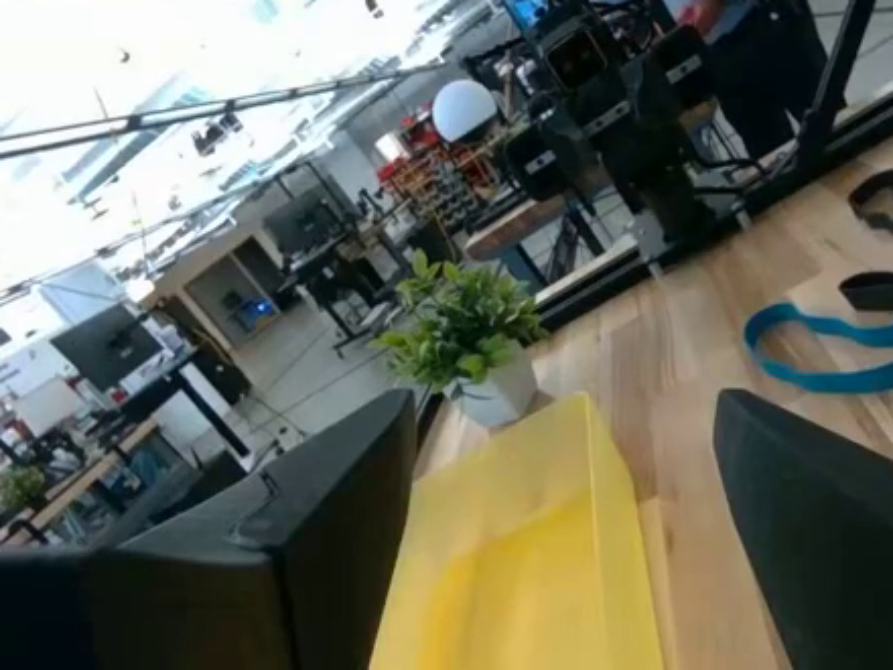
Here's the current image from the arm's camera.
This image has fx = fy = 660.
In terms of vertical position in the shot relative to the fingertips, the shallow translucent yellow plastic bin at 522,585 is further down.
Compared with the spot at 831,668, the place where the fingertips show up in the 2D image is higher.
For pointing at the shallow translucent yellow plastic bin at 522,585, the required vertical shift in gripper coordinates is down.
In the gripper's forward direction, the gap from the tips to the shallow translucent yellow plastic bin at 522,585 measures 9.4 inches.
